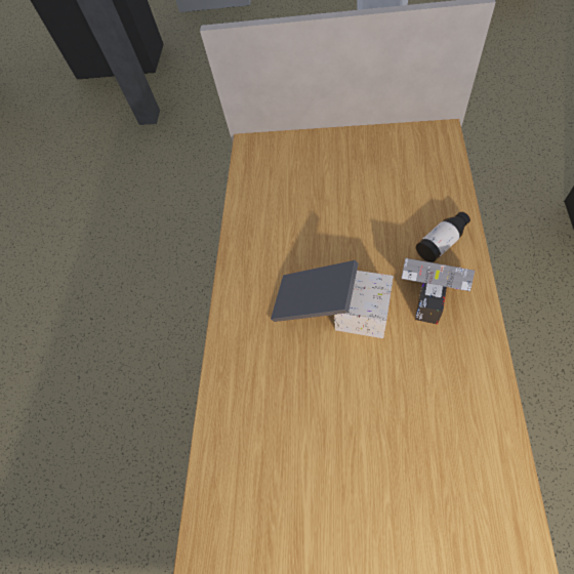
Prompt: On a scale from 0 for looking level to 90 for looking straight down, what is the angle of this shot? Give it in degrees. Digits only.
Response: 60

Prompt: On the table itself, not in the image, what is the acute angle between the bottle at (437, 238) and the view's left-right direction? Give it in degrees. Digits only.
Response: 42

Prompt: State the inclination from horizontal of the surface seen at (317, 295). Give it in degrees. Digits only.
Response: 33

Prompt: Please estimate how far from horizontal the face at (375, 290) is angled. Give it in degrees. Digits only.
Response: 0

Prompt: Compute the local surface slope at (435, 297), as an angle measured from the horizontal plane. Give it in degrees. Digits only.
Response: 0

